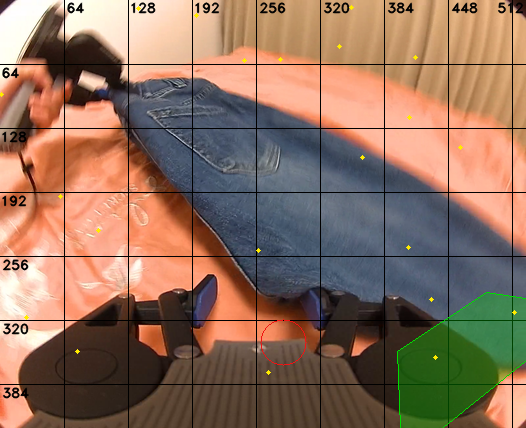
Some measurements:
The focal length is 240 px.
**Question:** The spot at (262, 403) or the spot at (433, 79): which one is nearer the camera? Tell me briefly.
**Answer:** The spot at (262, 403) is closest.

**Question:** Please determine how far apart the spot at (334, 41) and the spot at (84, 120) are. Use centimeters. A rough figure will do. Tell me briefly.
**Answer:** About 136 centimetres, straight-line.

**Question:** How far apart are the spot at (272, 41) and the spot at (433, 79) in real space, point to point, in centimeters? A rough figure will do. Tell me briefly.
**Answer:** 99 centimetres or so.

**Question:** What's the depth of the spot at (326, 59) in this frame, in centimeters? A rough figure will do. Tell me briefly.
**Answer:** Depth: 116 centimetres.

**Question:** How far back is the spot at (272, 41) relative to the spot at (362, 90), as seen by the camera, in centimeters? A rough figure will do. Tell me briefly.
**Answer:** The spot at (272, 41) is 65 centimetres farther back.

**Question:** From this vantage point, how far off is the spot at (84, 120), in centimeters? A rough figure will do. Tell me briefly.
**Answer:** It's 28 centimetres away.

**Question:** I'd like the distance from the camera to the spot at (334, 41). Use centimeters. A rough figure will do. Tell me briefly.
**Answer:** 107 centimetres from the camera.

